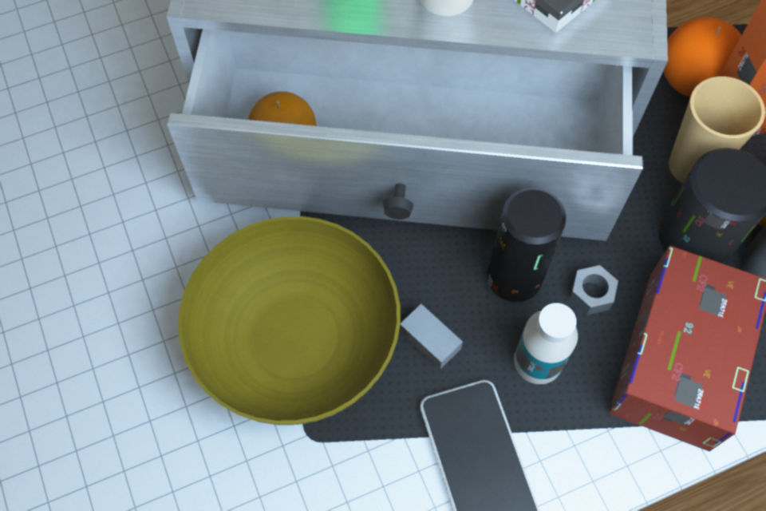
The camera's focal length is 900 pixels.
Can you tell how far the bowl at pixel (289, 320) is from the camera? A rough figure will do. about 33 in
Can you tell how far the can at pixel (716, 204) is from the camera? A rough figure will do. about 30 in
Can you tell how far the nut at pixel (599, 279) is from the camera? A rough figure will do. about 34 in
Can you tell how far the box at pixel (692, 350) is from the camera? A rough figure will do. about 30 in
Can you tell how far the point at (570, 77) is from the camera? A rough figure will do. about 36 in
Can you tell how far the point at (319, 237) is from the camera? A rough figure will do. about 33 in
